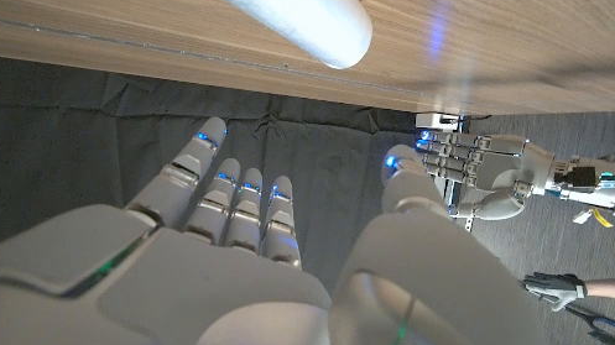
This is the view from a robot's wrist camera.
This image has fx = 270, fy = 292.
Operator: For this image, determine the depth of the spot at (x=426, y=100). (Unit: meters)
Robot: 0.706 m
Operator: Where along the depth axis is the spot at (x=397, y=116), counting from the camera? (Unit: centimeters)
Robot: 106.1 cm
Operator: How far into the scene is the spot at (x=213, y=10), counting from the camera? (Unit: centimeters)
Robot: 24.3 cm
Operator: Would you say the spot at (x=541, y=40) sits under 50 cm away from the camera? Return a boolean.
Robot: true
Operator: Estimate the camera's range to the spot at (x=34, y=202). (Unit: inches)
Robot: 23.5 in
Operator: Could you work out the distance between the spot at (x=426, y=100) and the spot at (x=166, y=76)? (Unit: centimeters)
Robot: 60.3 cm
